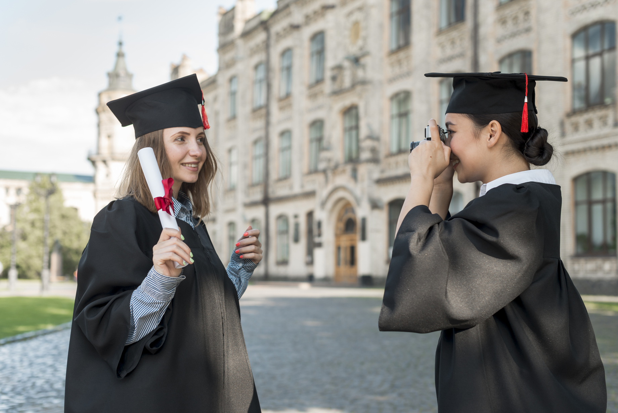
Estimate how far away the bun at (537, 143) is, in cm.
193.0
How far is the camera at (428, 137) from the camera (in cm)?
192.0
